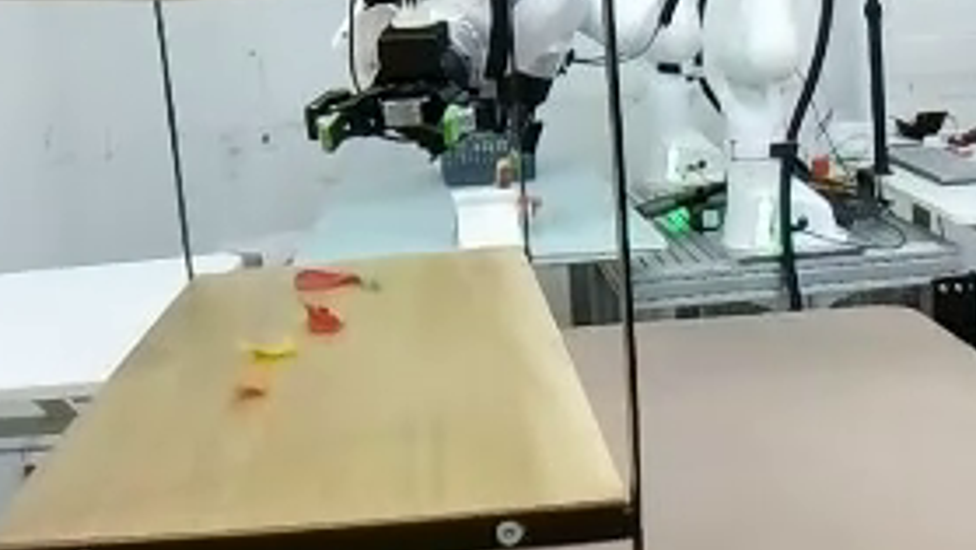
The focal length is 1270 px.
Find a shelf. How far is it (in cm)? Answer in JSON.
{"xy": [376, 432], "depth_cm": 44.3}
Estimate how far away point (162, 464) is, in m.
0.432
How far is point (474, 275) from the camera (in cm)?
67.5
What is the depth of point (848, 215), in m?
2.206
